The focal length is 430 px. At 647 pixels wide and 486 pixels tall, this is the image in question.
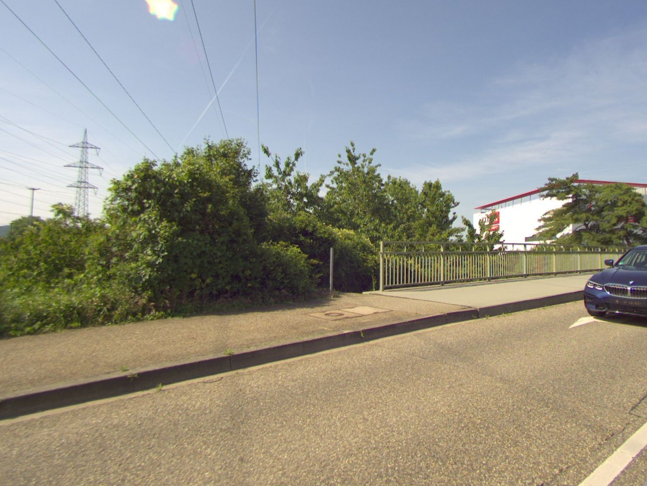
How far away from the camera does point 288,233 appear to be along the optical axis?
36.4 feet

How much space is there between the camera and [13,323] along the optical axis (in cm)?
617

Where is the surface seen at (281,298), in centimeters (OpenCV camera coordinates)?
(-86, 110, 886)

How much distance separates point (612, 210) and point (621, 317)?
39.8 metres

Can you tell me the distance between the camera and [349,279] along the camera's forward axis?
12.4 metres

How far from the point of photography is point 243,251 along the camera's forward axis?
337 inches

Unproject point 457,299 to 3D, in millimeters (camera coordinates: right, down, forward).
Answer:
(2807, 1131, 8860)

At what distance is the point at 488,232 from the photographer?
1678cm

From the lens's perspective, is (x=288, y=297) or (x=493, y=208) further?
(x=493, y=208)

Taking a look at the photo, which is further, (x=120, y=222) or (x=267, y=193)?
(x=267, y=193)

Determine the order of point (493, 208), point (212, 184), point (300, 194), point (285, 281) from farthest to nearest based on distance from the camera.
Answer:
point (493, 208) > point (300, 194) > point (285, 281) > point (212, 184)

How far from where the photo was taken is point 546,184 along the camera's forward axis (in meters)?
43.9

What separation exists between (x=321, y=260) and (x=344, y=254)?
2.12ft

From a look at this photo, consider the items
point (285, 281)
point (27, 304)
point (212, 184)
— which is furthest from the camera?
point (285, 281)

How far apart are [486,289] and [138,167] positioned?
842 cm

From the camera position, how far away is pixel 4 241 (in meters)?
7.90

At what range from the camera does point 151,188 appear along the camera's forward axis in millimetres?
7693

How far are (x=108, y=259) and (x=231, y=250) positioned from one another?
2.12 metres

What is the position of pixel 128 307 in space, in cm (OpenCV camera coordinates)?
(-307, 98, 698)

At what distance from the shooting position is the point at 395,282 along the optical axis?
10.9m

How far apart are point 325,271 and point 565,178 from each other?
40228 millimetres

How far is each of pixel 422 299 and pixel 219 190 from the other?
4691mm

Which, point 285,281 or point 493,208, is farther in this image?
point 493,208
